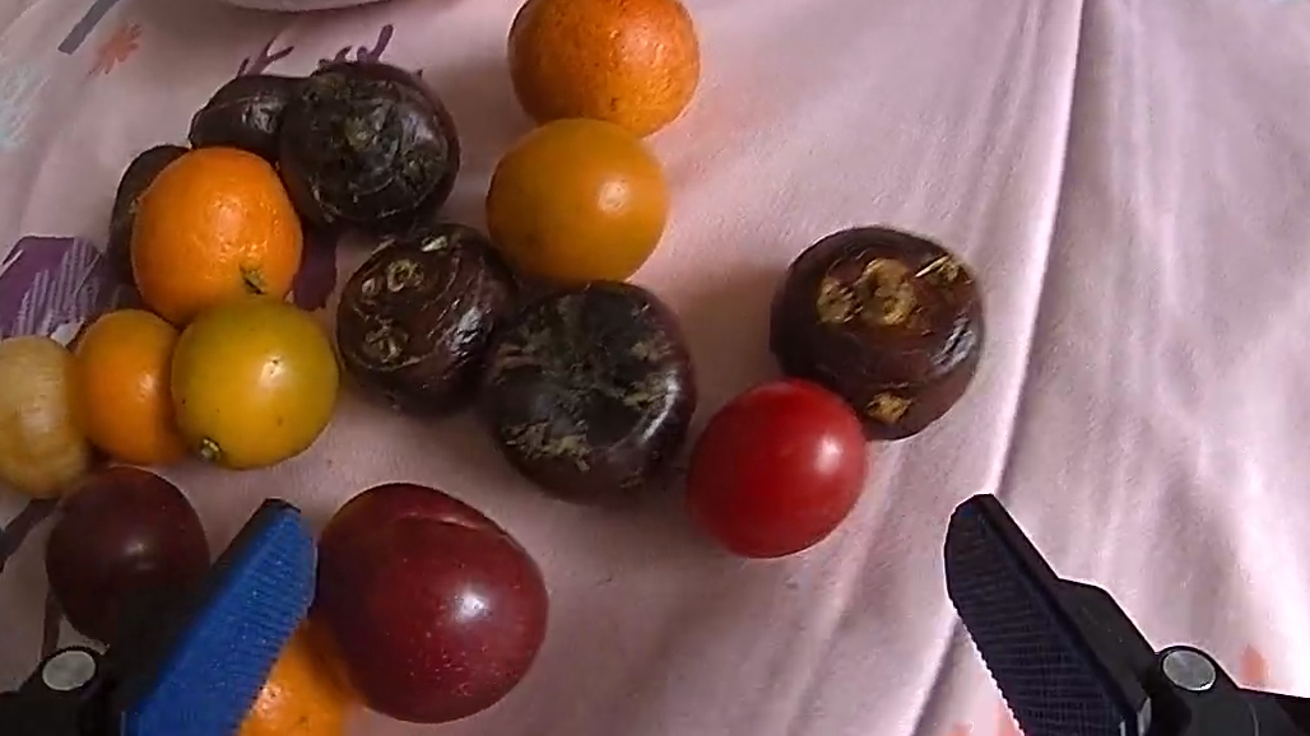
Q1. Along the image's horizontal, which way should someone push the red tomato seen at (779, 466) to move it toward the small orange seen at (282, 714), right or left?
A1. left

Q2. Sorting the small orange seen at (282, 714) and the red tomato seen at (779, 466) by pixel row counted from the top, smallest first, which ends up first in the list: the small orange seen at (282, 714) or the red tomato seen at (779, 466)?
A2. the red tomato

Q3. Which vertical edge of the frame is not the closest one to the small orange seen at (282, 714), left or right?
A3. right

